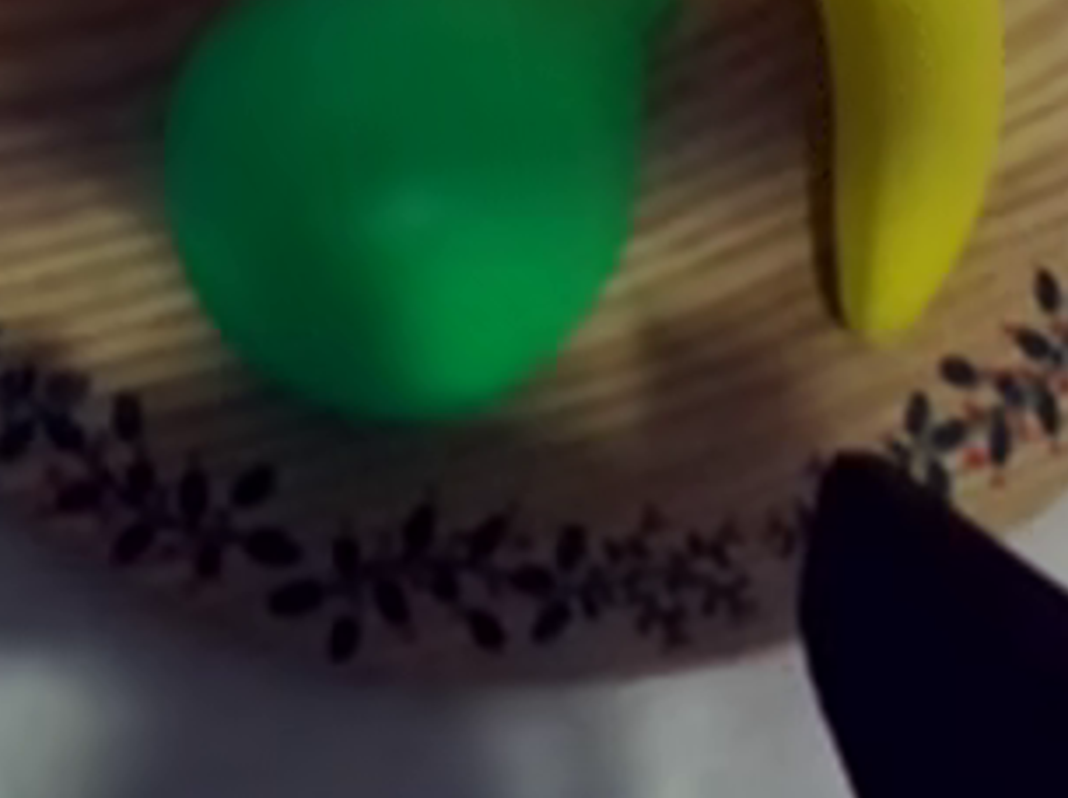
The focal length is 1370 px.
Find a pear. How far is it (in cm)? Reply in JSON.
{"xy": [407, 92], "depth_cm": 16.3}
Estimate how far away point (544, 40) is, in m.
0.168
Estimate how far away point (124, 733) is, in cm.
20.9
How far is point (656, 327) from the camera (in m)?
0.213
